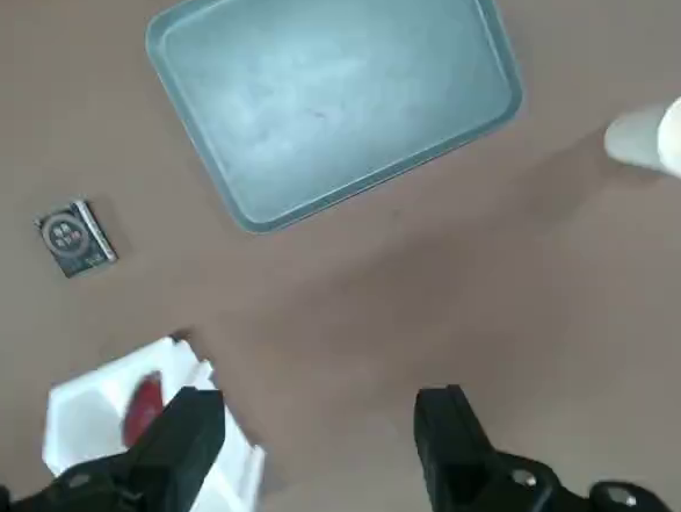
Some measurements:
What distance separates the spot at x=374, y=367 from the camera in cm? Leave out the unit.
56.5
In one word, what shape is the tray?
Rectangular
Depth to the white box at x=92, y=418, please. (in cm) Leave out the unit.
53.4
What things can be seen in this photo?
There is a tray, a small dark item with a round emblem, a white container holding something red, a white cylindrical object, and black gripper fingers on a brown surface.
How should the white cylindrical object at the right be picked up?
Grip its sides gently, without squeezing hard.
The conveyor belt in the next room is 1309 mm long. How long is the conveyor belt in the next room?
The conveyor belt is 1309 mm long.
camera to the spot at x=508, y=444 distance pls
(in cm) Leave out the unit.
59.3
